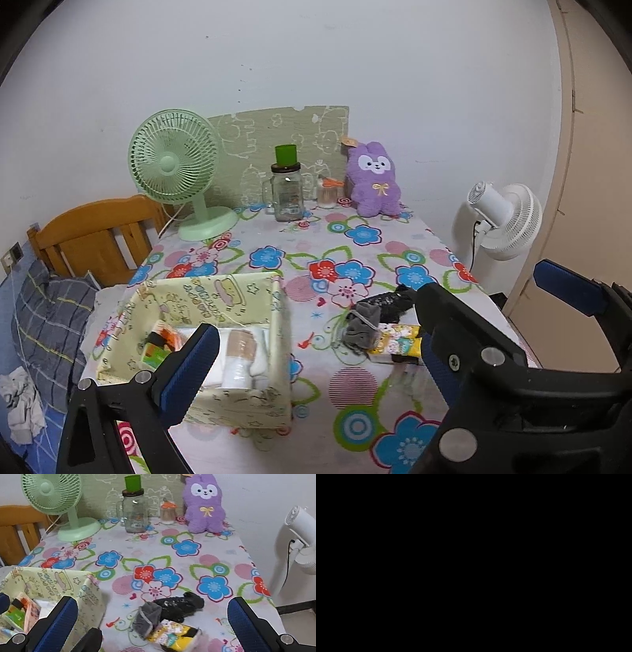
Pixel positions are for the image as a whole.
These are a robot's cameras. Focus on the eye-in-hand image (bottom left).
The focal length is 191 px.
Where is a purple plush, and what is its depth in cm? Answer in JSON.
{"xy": [204, 504], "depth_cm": 59.7}
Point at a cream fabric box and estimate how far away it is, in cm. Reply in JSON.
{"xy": [88, 595], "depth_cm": 28.8}
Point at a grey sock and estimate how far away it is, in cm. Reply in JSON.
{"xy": [146, 618], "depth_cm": 27.2}
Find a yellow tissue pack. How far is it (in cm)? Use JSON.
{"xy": [173, 634], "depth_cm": 26.3}
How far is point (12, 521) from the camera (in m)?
0.78
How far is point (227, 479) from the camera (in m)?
0.67
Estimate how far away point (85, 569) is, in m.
0.49
